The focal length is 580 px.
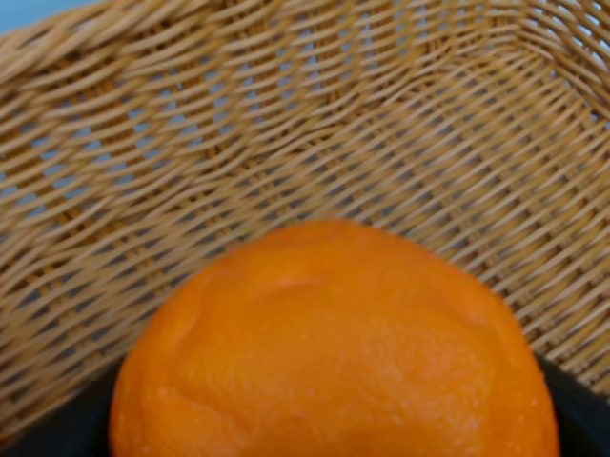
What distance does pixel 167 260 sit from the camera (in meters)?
0.171

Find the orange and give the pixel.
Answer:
(335, 352)

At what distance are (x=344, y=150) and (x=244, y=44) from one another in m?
0.051

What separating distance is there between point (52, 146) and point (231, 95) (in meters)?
0.051

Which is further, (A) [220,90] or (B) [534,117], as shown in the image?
(B) [534,117]

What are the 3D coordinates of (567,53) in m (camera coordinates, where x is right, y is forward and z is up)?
(0.097, 0.215, 0.063)

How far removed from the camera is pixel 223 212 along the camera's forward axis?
7.11 inches

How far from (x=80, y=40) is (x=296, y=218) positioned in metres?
0.079

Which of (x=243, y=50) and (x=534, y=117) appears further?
(x=534, y=117)

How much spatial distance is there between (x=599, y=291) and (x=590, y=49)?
3.48 inches

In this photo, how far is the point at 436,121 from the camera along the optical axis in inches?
8.07

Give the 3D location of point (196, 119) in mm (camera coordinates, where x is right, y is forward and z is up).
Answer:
(-31, 168, 31)

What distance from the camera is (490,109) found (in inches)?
8.14

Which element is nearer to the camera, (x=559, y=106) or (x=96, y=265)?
(x=96, y=265)

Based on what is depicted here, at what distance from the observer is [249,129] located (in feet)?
0.592

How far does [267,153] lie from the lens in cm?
19.0

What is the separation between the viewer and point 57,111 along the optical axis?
14.6 centimetres

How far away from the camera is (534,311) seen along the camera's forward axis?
0.178 metres
